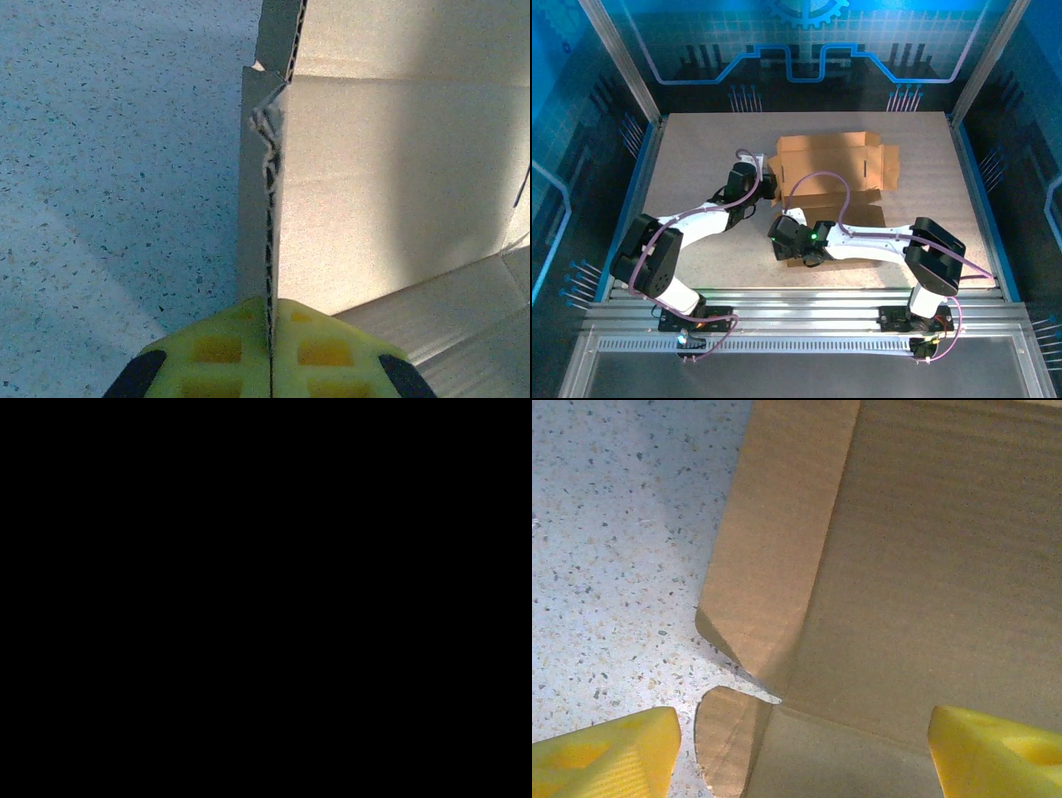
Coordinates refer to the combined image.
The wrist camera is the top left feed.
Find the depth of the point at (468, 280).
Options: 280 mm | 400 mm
280 mm
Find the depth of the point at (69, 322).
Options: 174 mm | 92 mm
174 mm
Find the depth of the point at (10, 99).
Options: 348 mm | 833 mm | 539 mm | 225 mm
225 mm
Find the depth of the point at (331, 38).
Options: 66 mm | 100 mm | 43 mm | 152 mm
152 mm
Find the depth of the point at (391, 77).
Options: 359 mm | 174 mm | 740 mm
174 mm
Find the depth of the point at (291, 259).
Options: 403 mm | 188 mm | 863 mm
188 mm
